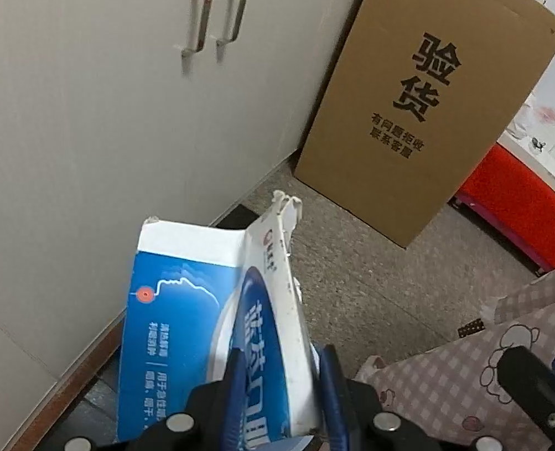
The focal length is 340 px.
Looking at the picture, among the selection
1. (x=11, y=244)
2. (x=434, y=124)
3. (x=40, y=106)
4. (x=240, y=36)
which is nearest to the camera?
(x=40, y=106)

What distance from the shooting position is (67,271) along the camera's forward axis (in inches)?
15.59

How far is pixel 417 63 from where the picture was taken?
0.69 meters

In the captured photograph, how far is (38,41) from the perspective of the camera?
19.4cm

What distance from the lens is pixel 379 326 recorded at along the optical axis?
818 millimetres

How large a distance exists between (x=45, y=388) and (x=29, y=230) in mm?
346

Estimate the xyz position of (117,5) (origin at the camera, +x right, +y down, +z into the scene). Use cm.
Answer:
(-14.5, -21.0, 24.2)

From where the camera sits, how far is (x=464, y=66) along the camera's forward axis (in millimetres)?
634

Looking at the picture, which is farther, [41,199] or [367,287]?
[367,287]

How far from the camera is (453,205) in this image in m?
1.25

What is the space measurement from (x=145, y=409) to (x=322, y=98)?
2.950 ft

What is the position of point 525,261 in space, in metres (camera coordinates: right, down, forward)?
(1.079, 0.117, 1.189)

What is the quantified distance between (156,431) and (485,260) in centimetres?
132.2

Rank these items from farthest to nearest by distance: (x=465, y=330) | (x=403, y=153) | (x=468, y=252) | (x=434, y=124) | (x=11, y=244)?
(x=468, y=252) → (x=403, y=153) → (x=434, y=124) → (x=465, y=330) → (x=11, y=244)

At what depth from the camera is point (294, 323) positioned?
10.9cm

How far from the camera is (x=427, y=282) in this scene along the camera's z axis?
0.96m

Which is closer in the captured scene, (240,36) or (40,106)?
(40,106)

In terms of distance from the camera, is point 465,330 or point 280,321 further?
point 465,330

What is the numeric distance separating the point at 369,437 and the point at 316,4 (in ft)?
2.28

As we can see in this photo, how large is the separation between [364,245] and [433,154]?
1.108ft

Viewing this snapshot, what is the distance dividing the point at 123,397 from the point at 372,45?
2.776 feet

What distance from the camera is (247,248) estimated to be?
0.507 ft

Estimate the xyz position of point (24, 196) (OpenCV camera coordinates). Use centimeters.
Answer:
(-25.1, -3.9, 27.1)
